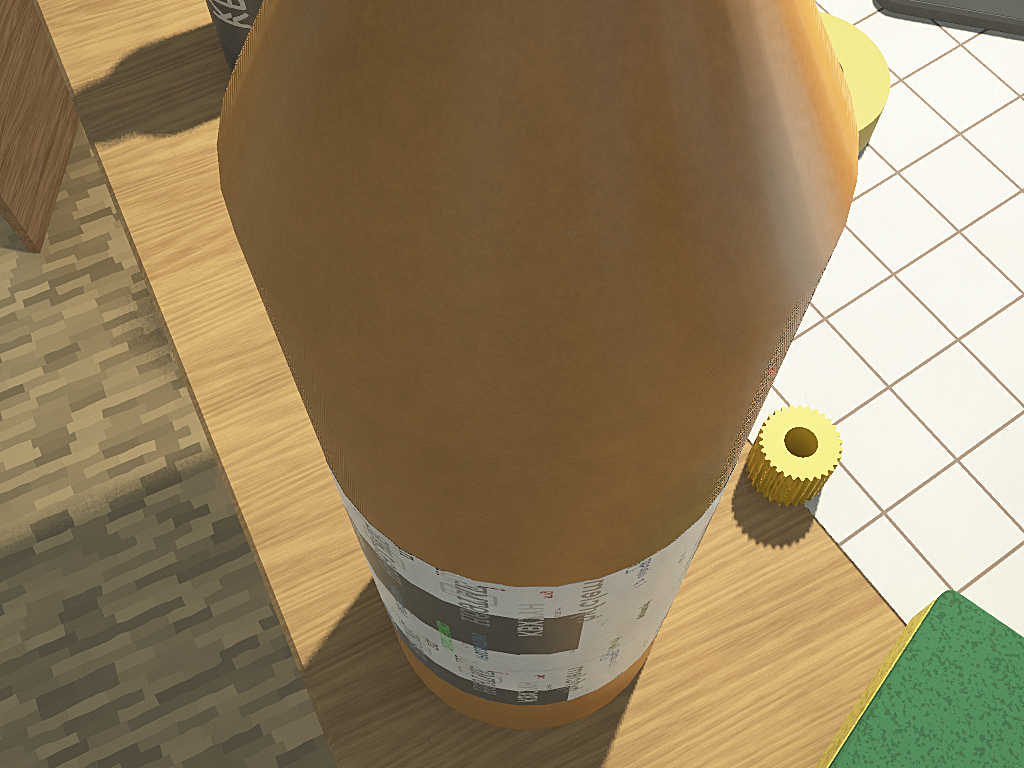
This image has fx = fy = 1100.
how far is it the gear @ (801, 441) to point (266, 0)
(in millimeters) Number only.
272
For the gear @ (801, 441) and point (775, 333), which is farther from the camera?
gear @ (801, 441)
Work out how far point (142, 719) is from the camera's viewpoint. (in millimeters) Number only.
1053
